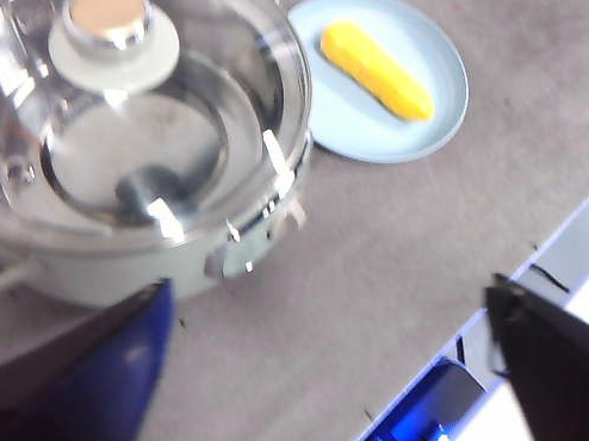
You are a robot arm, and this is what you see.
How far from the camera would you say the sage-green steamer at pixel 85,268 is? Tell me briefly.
Close to 0.309 meters.
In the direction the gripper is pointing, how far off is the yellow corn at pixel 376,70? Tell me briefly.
About 0.407 meters along the axis.
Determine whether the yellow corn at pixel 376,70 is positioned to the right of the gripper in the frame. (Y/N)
Y
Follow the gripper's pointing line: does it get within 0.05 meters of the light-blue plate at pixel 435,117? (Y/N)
N
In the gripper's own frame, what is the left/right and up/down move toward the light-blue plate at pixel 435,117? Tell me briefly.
Move 0.104 meters to the right and 0.054 meters down.
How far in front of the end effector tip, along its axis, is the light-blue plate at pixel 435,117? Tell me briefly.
About 0.410 meters, forward only.
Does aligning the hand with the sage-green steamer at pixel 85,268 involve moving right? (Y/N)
N
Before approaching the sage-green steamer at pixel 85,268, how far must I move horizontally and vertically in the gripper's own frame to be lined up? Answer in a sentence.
The gripper should go 0.139 meters to the left and 0.081 meters down.
